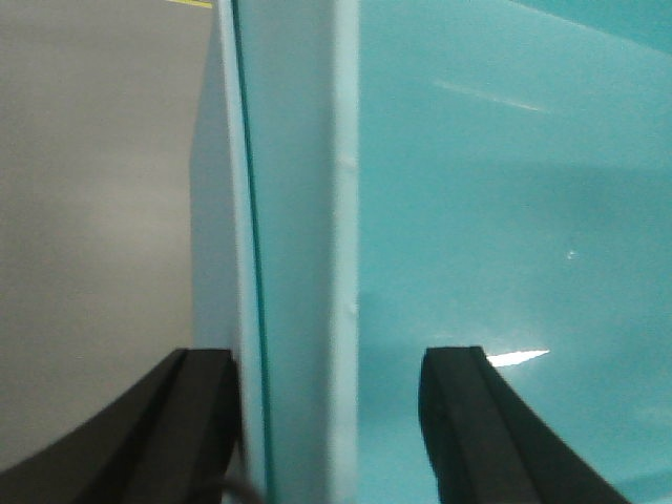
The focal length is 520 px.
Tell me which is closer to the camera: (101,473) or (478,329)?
(101,473)

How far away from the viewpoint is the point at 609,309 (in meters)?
0.24

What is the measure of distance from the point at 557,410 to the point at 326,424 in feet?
0.61

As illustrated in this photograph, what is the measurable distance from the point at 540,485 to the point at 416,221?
0.487ft

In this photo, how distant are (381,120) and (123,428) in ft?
0.53

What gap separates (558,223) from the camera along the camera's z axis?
0.23 m

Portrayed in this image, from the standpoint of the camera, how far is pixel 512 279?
0.22 meters

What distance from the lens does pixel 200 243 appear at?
0.25m

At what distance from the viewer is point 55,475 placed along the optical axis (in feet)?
0.22

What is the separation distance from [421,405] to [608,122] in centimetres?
20.7

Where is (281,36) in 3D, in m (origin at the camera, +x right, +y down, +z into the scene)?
(-0.008, -0.035, 0.096)

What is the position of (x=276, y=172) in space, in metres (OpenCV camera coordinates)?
(-0.009, -0.011, 0.101)

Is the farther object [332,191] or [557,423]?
[557,423]

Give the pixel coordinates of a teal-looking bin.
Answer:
[504,189]

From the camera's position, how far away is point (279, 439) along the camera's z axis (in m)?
0.10

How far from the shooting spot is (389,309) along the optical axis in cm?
20.7

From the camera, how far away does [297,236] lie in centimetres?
9.1

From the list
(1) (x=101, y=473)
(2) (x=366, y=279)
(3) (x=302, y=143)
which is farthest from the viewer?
(2) (x=366, y=279)
